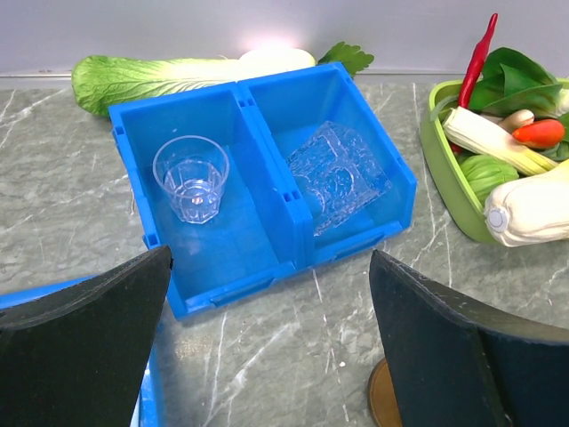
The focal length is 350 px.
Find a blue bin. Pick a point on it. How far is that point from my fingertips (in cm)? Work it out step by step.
Where the fingertips would meet: at (269, 257), depth ≈ 14.9 cm
Blue bin: at (260, 240), depth ≈ 46.3 cm
Forward = object depth - fingertip depth = 46.3 - 14.9 = 31.4 cm
Right of the fingertips ≈ -2.5 cm
Down from the fingertips ≈ 1.5 cm
Total distance = sqrt(forward^2 + right^2 + down^2) = sqrt(31.4^2 + (-2.5)^2 + 1.5^2) = 31.5 cm
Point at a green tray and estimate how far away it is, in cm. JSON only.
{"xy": [465, 208], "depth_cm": 48.4}
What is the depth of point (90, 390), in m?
0.087
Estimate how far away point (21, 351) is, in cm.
6.4
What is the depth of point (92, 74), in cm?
44.8
